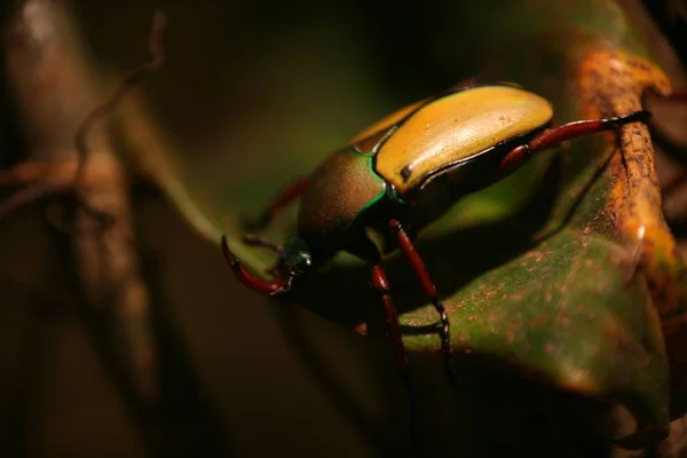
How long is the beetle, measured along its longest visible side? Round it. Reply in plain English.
Best guess, 3 cm.

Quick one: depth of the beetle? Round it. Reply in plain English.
The beetle sits about 6 cm away.

